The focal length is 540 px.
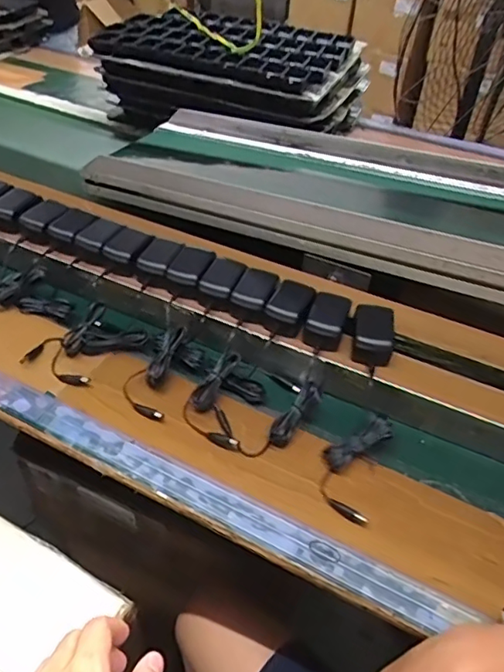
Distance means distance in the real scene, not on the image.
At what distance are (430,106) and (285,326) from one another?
868 millimetres

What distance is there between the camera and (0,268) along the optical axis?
2.361 ft

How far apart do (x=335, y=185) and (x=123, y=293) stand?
0.342 m

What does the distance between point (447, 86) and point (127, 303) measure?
33.63 inches

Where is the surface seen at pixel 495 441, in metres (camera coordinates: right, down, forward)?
(0.242, 0.105, 0.535)

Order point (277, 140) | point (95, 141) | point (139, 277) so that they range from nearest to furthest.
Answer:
1. point (139, 277)
2. point (277, 140)
3. point (95, 141)

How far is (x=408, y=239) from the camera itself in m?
0.619

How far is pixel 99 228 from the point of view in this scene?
0.670m

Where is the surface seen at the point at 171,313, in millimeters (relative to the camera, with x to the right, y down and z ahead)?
(-95, -26, 640)

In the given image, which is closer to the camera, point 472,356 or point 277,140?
point 472,356

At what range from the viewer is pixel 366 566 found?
463 mm

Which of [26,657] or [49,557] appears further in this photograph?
[49,557]

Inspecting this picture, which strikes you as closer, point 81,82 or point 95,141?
point 95,141

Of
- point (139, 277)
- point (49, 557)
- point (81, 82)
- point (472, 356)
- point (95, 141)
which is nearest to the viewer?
point (49, 557)

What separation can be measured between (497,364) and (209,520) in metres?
0.346

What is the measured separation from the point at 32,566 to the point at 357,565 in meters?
0.313

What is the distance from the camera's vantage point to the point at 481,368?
582mm

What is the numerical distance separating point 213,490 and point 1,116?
39.24 inches

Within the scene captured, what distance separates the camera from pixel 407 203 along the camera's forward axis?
0.741 meters

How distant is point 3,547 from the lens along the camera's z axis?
0.534 metres

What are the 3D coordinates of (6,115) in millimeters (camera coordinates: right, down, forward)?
(-516, -464, 1128)

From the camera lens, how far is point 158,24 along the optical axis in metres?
1.058

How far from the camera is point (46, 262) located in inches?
27.08
